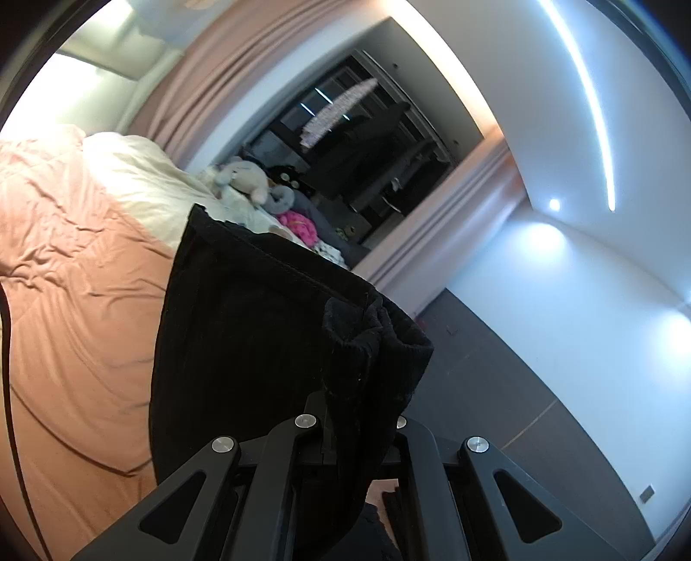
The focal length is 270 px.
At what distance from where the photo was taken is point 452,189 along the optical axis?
147.0 centimetres

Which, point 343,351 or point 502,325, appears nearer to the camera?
point 343,351

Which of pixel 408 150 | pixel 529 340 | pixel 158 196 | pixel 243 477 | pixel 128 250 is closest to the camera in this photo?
pixel 243 477

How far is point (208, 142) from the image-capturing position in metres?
1.081

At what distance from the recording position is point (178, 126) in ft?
2.989

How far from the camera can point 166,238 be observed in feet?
2.298

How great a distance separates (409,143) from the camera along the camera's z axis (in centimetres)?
174.8

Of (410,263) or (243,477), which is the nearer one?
(243,477)

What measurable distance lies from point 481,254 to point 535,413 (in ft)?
4.269

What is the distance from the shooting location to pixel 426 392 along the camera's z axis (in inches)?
64.54

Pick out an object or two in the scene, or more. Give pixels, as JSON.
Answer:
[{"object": "bed", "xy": [77, 276]}, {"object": "black pants", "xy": [259, 328]}]

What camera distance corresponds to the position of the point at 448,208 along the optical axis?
1538mm

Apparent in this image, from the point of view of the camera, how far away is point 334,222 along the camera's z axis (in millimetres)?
2268

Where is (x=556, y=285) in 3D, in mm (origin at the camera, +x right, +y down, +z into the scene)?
(1397, -95, 1358)

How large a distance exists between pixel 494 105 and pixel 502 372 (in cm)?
156.9

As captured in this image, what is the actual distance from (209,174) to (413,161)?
1393 mm

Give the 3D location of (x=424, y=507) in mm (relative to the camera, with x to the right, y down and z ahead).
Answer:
(17, 46, 44)
